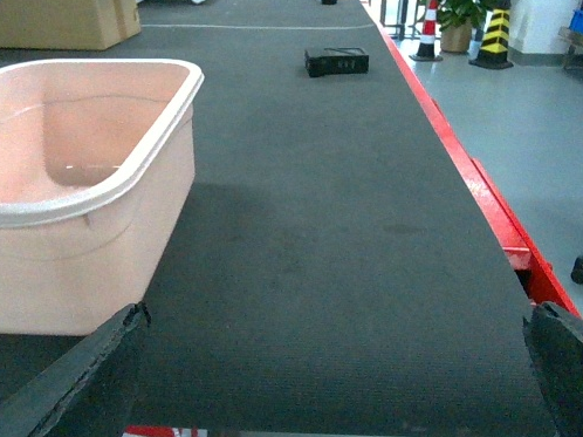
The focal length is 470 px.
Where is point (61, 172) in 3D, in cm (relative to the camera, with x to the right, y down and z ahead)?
(-28.6, -5.7, 58.5)

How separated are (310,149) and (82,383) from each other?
2.136 feet

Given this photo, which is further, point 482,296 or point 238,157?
point 238,157

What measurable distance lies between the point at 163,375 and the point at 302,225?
0.742ft

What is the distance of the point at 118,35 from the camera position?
1313 mm

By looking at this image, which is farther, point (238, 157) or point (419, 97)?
point (419, 97)

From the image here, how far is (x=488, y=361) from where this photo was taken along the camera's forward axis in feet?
1.234

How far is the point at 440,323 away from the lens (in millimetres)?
404

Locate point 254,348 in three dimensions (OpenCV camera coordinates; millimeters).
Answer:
(-30, 106, 388)

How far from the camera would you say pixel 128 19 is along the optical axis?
53.76 inches

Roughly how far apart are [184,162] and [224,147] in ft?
0.699

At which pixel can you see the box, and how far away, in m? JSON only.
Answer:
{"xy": [40, 213], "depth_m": 0.275}

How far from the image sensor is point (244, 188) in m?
0.605

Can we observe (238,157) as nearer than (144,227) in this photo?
No

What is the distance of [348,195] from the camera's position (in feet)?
1.941

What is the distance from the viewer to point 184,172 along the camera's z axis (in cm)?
51.8

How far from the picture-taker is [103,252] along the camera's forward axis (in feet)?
1.090

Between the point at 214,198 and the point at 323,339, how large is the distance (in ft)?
0.842
